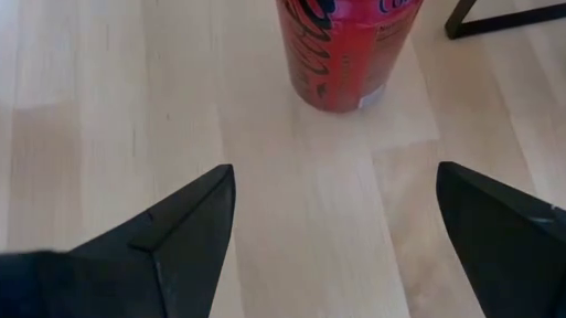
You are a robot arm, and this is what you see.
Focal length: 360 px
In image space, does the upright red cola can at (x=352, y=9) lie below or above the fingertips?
Above.
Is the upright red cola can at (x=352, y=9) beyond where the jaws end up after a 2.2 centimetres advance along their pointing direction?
Yes.
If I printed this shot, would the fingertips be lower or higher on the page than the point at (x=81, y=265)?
Higher.
